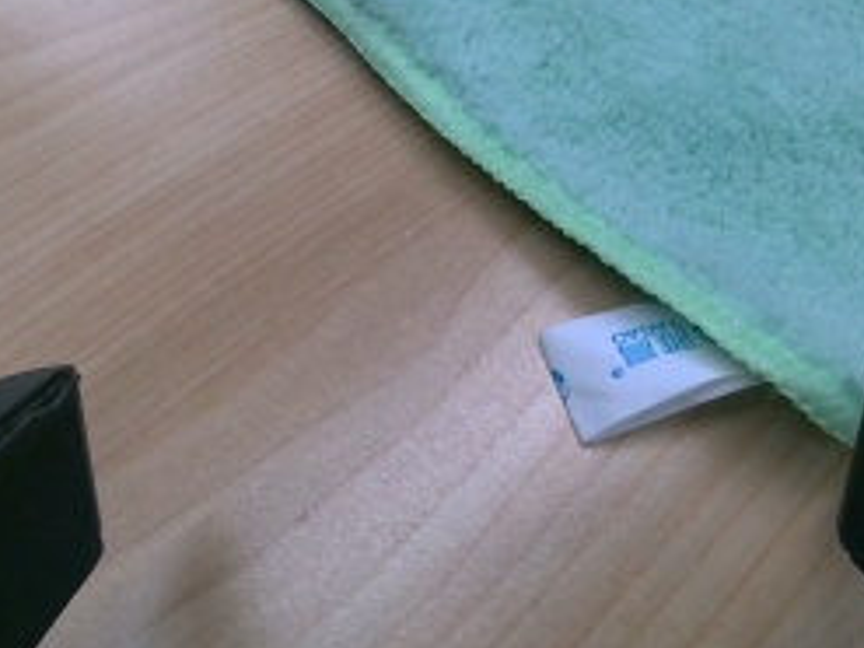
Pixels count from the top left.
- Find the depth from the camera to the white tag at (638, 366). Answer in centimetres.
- Roughly 12.2 cm.
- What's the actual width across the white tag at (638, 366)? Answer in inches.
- About 1.0 in, judging by the image.
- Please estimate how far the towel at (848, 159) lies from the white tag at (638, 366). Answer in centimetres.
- Approximately 6.2 cm.
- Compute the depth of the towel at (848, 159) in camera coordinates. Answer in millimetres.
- 140 mm, roughly.
